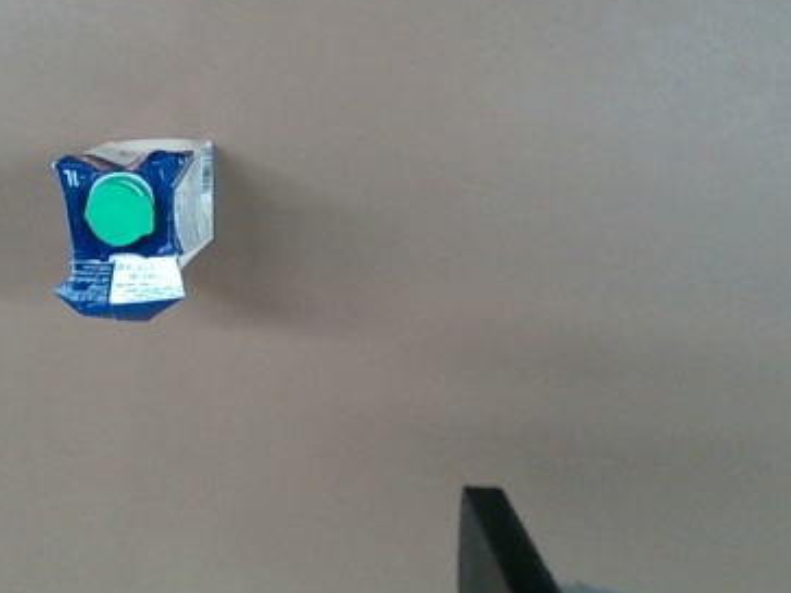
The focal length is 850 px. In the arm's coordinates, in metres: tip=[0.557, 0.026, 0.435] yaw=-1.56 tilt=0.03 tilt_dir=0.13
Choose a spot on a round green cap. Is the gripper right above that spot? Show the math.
Round green cap: pixel (123, 197)
Spot straight below the gripper: (257, 230)
Gap right in the image ≈ -0.059 m
Gap up in the image ≈ 0.042 m
Image right, in the arm's axes = (cos(yaw), sin(yaw)) = (cos(-1.56), sin(-1.56)) = (0.011, -1.000)
Image up, in the arm's axes = (-sin(yaw), cos(yaw)) = (1.000, 0.011)
Move = gap right × image right + gap up × image up = -0.059 × (0.011, -1.000) + 0.042 × (1.000, 0.011) = (0.041, 0.059) m
Target = tip + move = (0.557, 0.026) + (0.041, 0.059) = (0.598, 0.085) m
Length of the move = √(0.041² + 0.059²) = 0.072 m
Lined up (within 0.02 m)? 0.072 ≥ 0.02, so no
